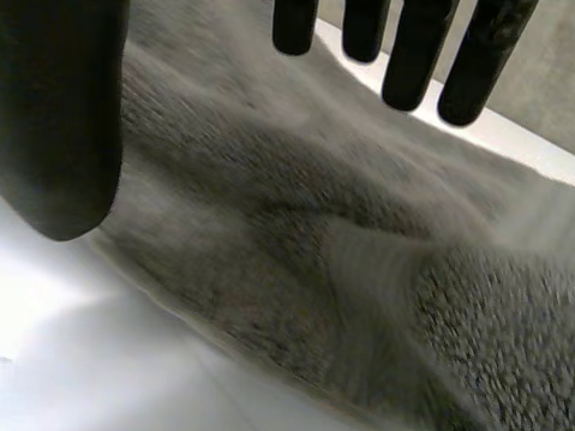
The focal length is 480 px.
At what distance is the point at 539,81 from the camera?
1.795 feet

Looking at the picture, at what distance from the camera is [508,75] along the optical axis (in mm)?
568

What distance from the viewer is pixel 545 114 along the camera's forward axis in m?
0.55

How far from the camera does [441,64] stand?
0.62 metres

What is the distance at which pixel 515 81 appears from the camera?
0.56 m

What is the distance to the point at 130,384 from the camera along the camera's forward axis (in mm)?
212

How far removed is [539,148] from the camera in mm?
521

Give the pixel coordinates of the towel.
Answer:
[387, 299]
